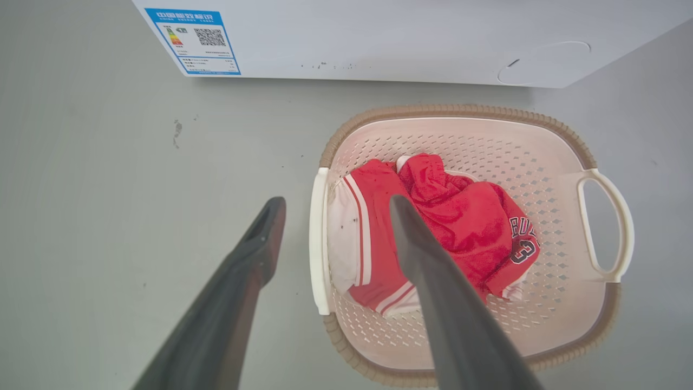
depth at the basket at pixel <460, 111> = 26.8 centimetres.
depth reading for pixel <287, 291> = 35.9 centimetres.
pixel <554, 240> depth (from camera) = 31.1 centimetres.
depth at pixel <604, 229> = 41.3 centimetres.
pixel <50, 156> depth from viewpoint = 35.8 centimetres.
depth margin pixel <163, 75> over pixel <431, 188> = 6.2 centimetres.
